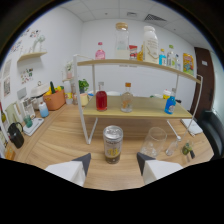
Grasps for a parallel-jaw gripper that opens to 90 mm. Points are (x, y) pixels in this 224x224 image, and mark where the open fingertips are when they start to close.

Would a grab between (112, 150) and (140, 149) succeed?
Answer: No

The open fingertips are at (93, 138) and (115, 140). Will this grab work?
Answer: No

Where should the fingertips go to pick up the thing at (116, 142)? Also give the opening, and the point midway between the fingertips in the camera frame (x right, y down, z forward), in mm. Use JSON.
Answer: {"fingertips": [[100, 138], [125, 139]], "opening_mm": 73, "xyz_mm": [3, 76, 240]}

